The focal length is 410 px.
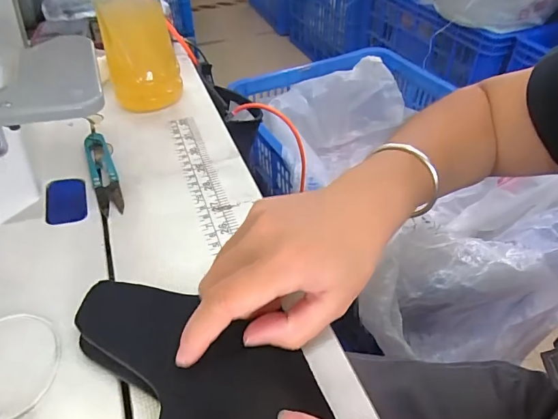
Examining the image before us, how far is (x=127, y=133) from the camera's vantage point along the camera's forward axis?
0.387 metres

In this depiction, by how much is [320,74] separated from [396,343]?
2.118 feet

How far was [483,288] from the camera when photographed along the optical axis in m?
0.455

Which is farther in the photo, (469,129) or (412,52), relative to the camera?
(412,52)

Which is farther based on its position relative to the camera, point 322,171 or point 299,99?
point 299,99

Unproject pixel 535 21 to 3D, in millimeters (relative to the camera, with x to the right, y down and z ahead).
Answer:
(736, -540, 1172)

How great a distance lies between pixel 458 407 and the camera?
351mm

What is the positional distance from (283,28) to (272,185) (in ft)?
7.001

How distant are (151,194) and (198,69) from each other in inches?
8.80

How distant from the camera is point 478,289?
45.4 cm

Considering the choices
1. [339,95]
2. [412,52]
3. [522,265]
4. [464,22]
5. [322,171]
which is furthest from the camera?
[412,52]

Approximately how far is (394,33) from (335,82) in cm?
96.7

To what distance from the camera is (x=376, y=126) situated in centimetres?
93.8

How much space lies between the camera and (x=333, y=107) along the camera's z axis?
840 millimetres

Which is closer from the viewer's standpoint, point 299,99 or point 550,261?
point 550,261

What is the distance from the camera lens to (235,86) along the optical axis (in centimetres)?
82.5

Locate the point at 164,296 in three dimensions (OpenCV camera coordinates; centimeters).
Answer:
(-6.9, 5.2, 24.5)

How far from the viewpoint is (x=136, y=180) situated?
339 mm

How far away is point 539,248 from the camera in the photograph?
475mm

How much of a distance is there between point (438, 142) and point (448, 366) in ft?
0.746

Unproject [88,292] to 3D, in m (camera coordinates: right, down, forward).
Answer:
(-0.113, 0.049, 0.242)

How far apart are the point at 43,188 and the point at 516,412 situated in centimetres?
43.9

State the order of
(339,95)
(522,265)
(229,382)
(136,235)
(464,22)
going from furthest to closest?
(464,22) → (339,95) → (522,265) → (136,235) → (229,382)
